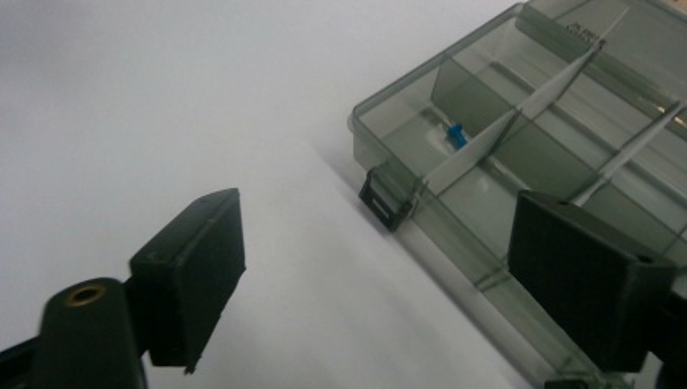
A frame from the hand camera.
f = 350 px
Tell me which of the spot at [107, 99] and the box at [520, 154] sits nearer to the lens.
Closer: the box at [520, 154]

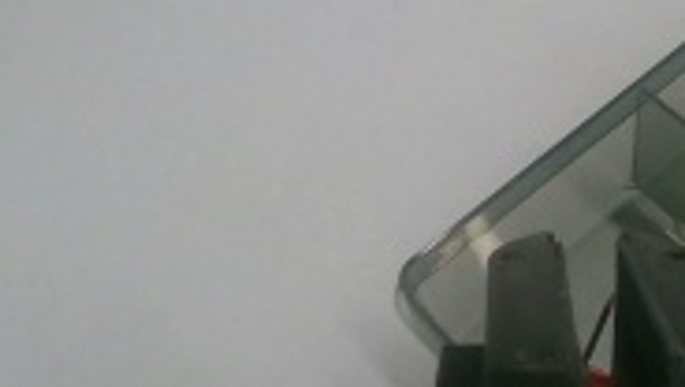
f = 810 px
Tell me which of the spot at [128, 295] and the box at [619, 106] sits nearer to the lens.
Closer: the box at [619, 106]

